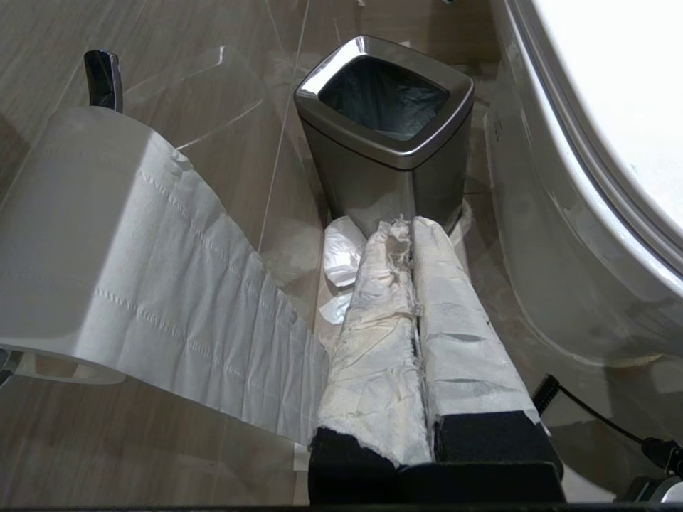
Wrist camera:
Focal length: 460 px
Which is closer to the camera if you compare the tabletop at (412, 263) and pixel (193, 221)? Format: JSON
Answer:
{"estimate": null}
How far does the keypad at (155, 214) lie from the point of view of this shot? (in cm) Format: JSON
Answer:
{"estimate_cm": null}
